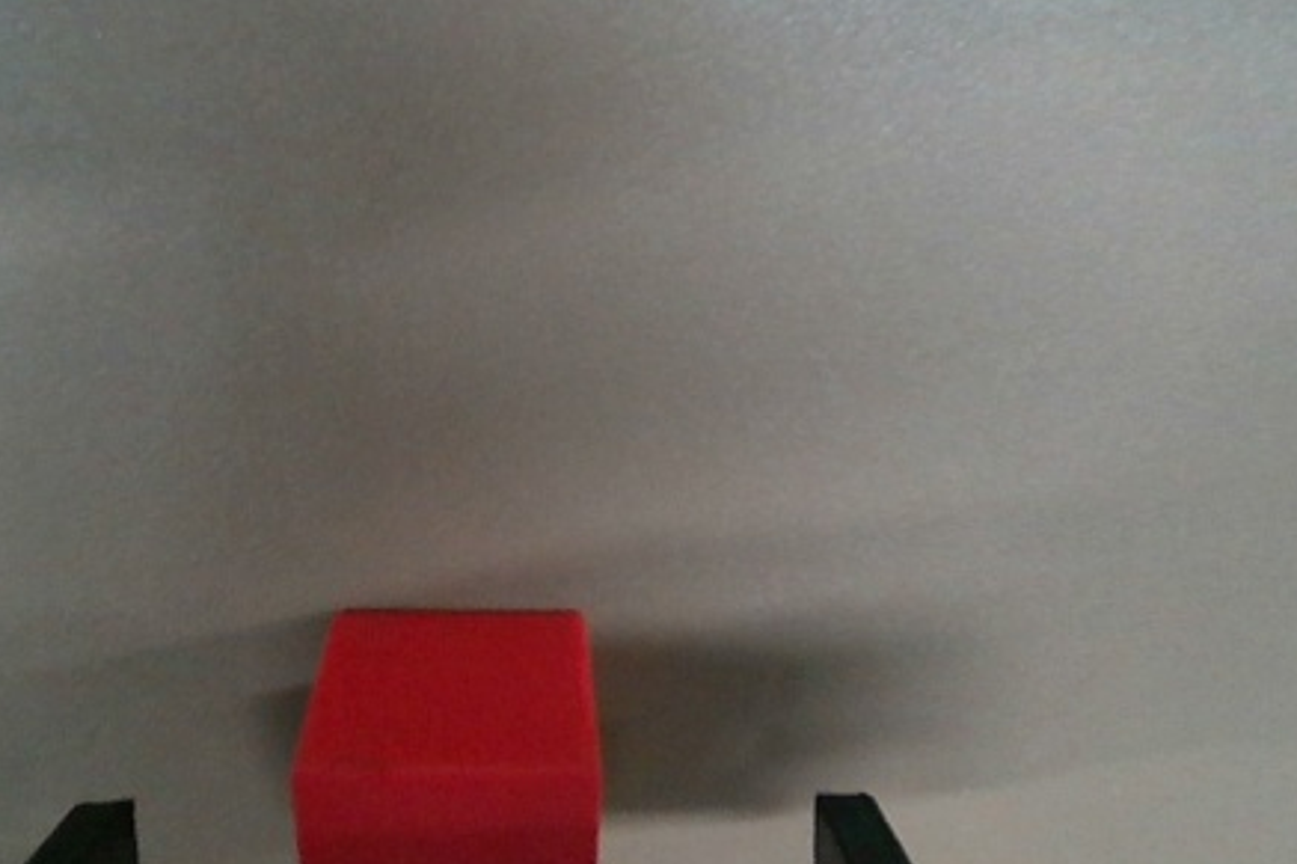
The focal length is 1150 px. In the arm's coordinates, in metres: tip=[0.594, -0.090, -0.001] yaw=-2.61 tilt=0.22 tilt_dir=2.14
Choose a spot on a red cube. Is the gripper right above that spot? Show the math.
Red cube: at (449, 794)
Spot straight below the gripper: (477, 817)
Gap right in the image ≈ -0.001 m
Gap up in the image ≈ 0.026 m
Image right, in the arm's axes = (cos(yaw), sin(yaw)) = (cos(-2.61), sin(-2.61)) = (-0.862, -0.507)
Image up, in the arm's axes = (-sin(yaw), cos(yaw)) = (0.507, -0.862)
Move = gap right · image right + gap up · image up = -0.001 · (-0.862, -0.507) + 0.026 · (0.507, -0.862) = (0.014, -0.022) m
Target = tip + move = (0.594, -0.090) + (0.014, -0.022) = (0.608, -0.112) m
Length of the move = √(0.014² + (-0.022)²) = 0.026 m
Lined up (within 0.02 m)? 0.026 ≥ 0.02, so no
